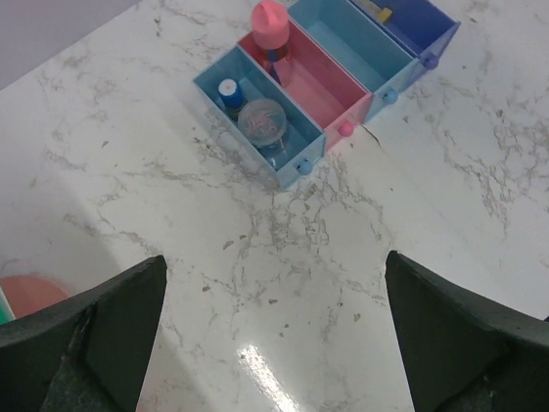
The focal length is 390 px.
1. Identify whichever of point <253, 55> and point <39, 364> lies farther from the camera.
point <253, 55>
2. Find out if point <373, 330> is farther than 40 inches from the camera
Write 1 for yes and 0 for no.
0
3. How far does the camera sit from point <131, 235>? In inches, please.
19.7
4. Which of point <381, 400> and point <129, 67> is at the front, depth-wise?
point <381, 400>
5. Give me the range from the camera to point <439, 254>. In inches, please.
18.7
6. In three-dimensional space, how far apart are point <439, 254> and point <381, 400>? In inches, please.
7.4
